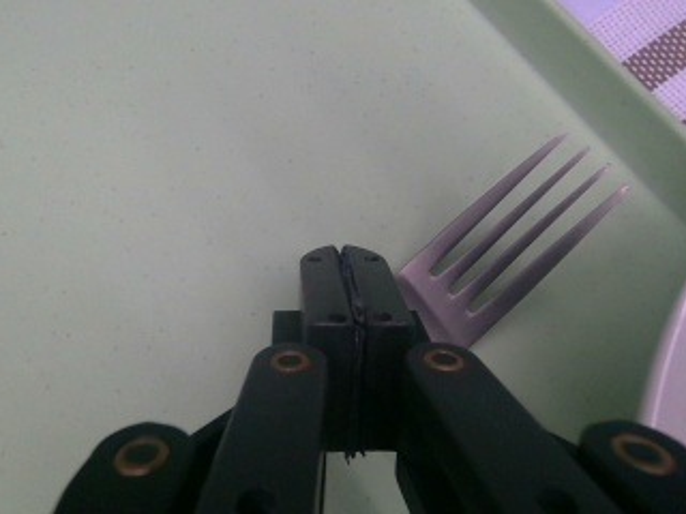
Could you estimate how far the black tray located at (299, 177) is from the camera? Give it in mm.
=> I can't find the black tray in this picture.
Let me know the depth of the point at (294, 41). Give it in mm.
=> Roughly 136 mm from the viewpoint.
Locate the tray with one point.
=> (61, 161)
I need the actual distance from the point at (500, 339) to the point at (517, 195), not the on-screen one. Give it in mm.
=> approx 42 mm
